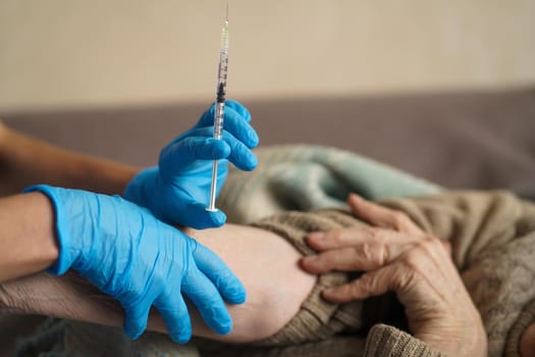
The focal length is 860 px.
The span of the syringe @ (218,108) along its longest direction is 14.7 centimetres.
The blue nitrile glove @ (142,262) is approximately 8.1 centimetres in width.
